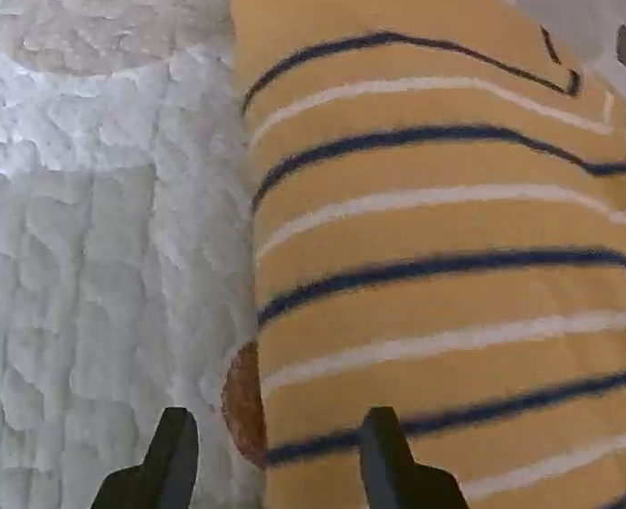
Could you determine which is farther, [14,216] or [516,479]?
[14,216]

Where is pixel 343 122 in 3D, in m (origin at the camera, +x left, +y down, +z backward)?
(-0.010, -0.042, -0.173)

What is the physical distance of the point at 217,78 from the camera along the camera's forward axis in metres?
0.220

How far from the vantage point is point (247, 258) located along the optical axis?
0.194 m

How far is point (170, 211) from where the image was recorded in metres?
0.192

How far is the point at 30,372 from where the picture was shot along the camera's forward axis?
6.19 inches

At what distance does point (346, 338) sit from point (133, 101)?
5.03 inches

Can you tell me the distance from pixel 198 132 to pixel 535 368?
0.480 feet

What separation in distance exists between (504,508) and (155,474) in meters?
0.102

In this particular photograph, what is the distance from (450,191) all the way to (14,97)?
6.58 inches

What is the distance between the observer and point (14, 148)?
0.184 metres

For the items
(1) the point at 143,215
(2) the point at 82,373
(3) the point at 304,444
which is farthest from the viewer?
(1) the point at 143,215

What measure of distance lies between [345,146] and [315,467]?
95 millimetres

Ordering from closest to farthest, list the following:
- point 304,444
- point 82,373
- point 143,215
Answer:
point 304,444 → point 82,373 → point 143,215

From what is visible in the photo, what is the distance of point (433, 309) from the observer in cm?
15.3

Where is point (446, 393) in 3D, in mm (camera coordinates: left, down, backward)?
(-37, 38, -146)

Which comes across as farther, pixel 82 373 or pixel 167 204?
pixel 167 204

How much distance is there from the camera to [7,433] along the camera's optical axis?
0.146 m

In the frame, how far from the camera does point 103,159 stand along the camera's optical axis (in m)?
0.193

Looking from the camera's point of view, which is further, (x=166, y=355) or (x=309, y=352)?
(x=166, y=355)

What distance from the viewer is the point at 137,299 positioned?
0.580 feet

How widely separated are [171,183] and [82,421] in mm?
90

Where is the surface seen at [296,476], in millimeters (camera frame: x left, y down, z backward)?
(4, 59, -139)
